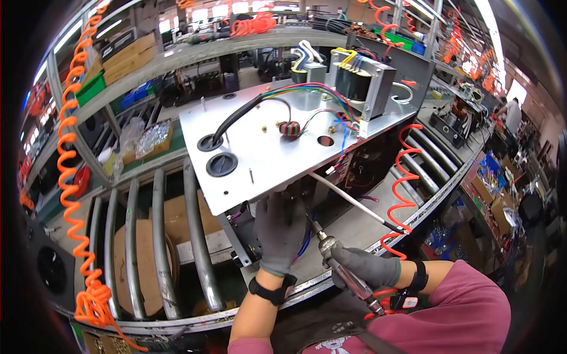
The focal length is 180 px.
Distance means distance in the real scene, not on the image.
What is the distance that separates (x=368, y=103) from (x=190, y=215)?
551 millimetres

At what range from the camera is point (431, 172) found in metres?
0.709

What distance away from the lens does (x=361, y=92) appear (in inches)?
11.02

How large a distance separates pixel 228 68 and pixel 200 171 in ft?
3.352

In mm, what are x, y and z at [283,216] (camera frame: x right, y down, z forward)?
(-16, 64, 289)

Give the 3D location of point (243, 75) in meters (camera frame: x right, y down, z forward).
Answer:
(-0.363, -0.735, 1.140)

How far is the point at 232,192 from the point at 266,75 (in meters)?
1.119

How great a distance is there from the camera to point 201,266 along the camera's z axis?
15.70 inches

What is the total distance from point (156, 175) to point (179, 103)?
2.080ft

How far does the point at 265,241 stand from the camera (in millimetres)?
290

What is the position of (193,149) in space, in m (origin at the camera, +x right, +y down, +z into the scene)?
(-0.145, -0.040, 0.233)

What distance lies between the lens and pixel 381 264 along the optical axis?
259mm

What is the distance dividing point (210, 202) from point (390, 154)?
586mm

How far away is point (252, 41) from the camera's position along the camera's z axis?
0.484 m

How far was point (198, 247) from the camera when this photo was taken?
0.437 m

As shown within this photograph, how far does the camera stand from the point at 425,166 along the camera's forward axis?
2.490ft

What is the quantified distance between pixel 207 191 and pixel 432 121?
1.249 meters

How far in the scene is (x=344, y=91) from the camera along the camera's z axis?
0.296 m
